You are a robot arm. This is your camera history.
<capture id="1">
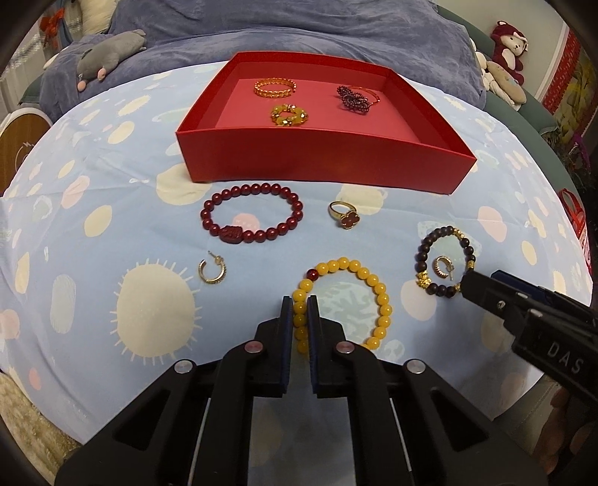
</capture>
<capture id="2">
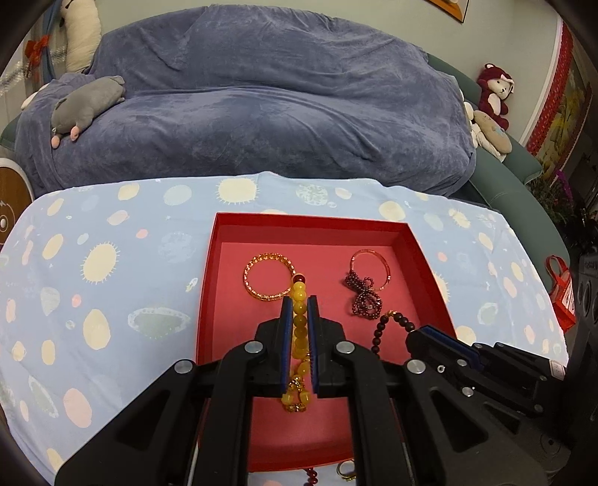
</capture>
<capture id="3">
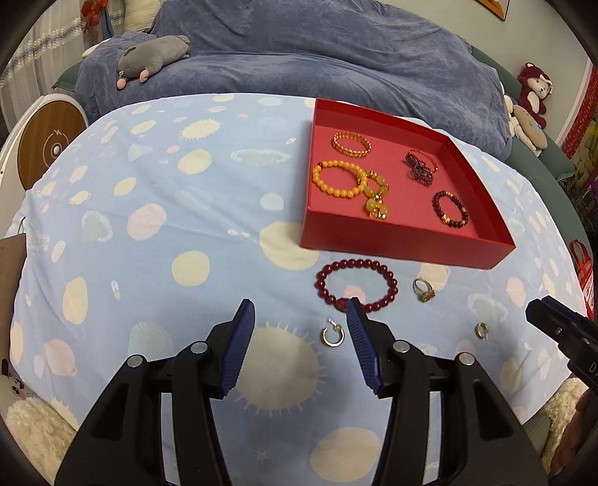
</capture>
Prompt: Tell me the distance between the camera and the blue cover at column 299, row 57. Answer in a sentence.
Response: From the viewpoint of this photo, the blue cover at column 299, row 57 is 32.2 in away.

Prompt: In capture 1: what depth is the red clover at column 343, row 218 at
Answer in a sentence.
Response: The z-distance from the camera to the red clover at column 343, row 218 is 6.1 in.

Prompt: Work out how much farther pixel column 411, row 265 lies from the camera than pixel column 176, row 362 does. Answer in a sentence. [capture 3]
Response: The depth of pixel column 411, row 265 exceeds that of pixel column 176, row 362 by 5.4 in.

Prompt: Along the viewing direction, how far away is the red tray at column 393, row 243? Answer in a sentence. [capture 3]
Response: The red tray at column 393, row 243 lies at roughly 7.2 in from the camera.

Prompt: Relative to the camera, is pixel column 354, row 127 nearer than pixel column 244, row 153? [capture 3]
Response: No

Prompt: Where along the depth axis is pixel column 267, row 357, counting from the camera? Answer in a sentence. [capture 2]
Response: The camera is separated from pixel column 267, row 357 by 3.0 in.

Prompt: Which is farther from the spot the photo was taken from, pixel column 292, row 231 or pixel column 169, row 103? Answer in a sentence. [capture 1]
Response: Of the two, pixel column 292, row 231 and pixel column 169, row 103, the farther is pixel column 169, row 103.

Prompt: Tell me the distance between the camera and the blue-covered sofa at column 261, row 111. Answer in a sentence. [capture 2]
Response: Seen from the camera, the blue-covered sofa at column 261, row 111 lies at a depth of 27.1 in.

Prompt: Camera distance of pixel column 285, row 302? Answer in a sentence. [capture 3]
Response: The range from the camera to pixel column 285, row 302 is 6.7 in.

